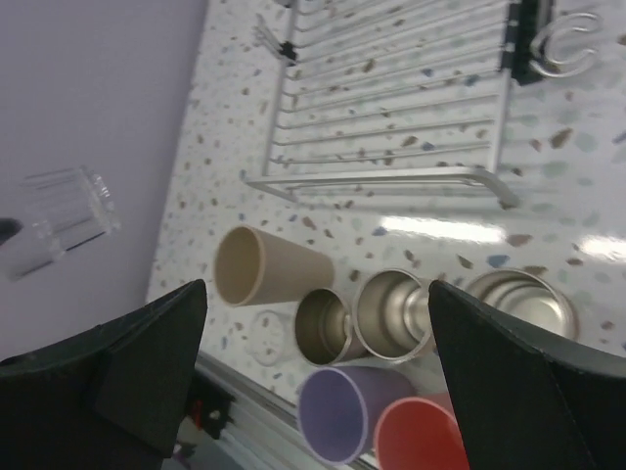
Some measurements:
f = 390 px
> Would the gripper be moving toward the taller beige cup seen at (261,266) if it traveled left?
Yes
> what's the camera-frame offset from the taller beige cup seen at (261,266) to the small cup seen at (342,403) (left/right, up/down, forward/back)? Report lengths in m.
right: 0.080, down: 0.136, back: 0.001
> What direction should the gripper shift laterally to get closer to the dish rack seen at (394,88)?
right
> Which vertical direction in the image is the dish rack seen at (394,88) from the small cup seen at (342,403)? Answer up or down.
up
